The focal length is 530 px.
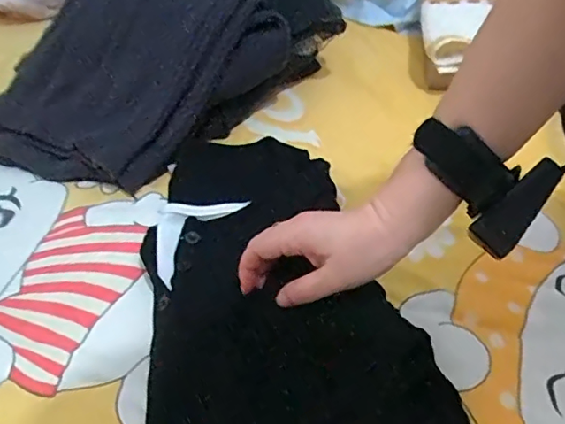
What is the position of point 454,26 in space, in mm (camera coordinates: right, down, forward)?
(217, -234, 664)

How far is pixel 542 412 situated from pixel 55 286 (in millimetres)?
386

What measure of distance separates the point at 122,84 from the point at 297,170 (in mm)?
195

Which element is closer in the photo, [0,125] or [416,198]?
[416,198]

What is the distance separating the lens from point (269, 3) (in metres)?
0.57

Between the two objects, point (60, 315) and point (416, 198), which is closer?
point (416, 198)

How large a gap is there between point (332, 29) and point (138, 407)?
0.45 meters

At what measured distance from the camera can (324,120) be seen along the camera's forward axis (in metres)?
0.61

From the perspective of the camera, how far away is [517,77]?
0.33m

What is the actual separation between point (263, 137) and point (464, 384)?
30.6cm

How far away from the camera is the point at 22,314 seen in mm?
408

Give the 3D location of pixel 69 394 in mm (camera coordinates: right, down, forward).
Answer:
(-147, 125, 362)

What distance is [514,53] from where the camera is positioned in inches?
12.97

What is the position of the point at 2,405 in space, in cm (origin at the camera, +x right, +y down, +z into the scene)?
(-18.8, 13.0, 35.2)

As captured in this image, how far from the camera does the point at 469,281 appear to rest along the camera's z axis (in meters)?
0.48

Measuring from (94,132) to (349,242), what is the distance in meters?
0.28

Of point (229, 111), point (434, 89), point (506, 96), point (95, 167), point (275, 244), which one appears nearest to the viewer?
point (506, 96)

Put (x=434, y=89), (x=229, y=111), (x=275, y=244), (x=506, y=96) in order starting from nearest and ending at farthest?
(x=506, y=96) < (x=275, y=244) < (x=229, y=111) < (x=434, y=89)

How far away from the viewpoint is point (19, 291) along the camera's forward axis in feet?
1.38

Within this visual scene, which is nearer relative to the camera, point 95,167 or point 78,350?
point 78,350

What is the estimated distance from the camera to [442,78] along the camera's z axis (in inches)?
26.17

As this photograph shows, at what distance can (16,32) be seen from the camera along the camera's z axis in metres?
0.71

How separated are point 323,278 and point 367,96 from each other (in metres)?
0.34
